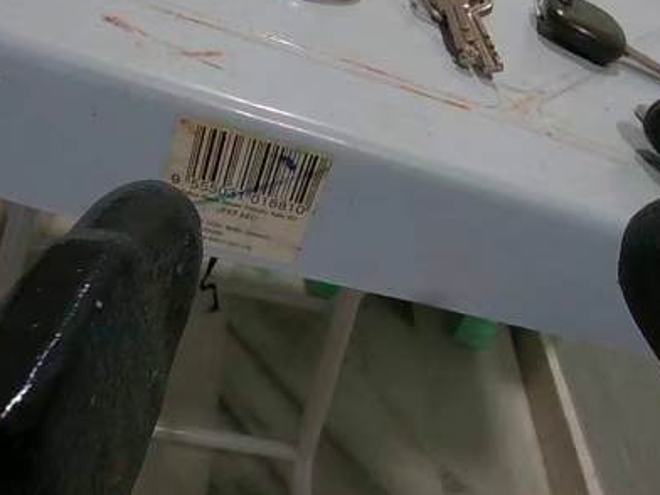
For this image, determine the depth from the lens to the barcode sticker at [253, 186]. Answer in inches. Looks like 6.2in.
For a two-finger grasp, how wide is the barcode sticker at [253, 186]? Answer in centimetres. My estimate is 3.4cm.
